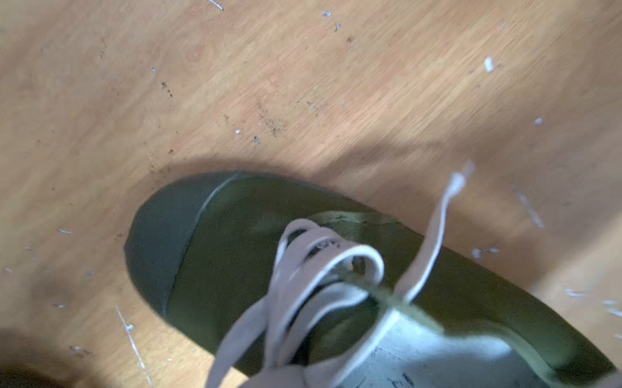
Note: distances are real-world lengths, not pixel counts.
range point column 309, row 372 to point column 384, row 64 = 164 mm
3D dist point column 152, row 15 to point column 64, row 16 = 61 mm
point column 309, row 372 camera depth = 76 mm
est. distance point column 202, row 80 to point column 27, row 227 = 154 mm
point column 152, row 15 distance from lens = 174 mm
point column 64, row 16 distance from lens = 175 mm
point column 202, row 80 depth estimate = 173 mm
